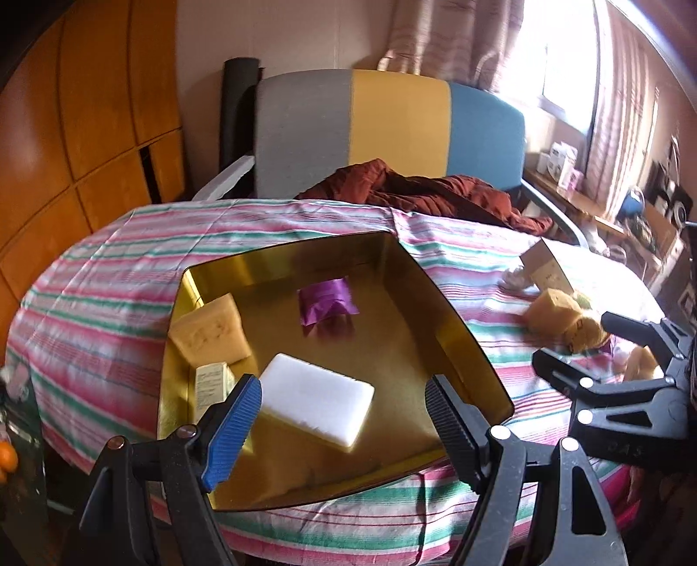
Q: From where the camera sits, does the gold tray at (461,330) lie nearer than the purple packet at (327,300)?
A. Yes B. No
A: A
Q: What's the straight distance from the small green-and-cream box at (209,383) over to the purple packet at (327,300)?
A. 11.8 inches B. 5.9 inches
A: B
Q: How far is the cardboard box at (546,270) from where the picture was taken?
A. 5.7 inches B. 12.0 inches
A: B
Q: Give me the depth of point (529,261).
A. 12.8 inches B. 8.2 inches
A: A
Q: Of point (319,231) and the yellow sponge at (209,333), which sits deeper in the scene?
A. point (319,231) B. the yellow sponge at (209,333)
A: A
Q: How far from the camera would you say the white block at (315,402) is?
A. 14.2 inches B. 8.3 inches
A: B
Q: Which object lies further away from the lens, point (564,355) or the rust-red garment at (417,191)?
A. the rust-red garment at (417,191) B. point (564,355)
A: A
